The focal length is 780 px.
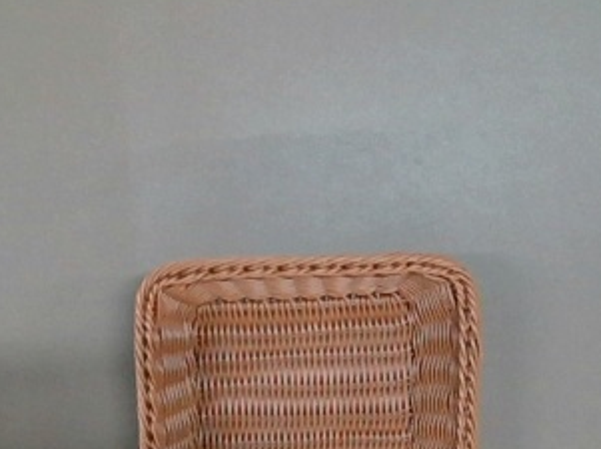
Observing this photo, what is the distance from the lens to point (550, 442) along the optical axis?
60.4 cm

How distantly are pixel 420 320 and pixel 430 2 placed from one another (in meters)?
0.24

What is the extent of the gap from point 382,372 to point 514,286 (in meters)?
0.12

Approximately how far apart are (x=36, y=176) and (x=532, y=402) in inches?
16.73

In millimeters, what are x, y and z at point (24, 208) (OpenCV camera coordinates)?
(-213, -12, 597)

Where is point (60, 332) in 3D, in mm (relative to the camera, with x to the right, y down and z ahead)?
(-188, 85, 596)

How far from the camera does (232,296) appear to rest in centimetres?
59.2

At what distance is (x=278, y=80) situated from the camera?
60.3 cm

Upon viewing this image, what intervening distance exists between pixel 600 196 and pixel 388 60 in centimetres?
19.4

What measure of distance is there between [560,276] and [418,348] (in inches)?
4.91

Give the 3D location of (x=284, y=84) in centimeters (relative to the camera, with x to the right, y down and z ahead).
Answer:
(-1.2, -10.4, 60.3)

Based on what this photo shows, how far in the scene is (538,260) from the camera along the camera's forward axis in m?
0.61

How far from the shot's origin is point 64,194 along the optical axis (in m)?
0.60

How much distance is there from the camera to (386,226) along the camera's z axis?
60.4 centimetres

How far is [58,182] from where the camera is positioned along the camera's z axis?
598mm

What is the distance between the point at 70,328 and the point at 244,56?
24.8 cm

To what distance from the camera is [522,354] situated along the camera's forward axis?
1.982ft

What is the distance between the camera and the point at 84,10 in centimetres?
60.1
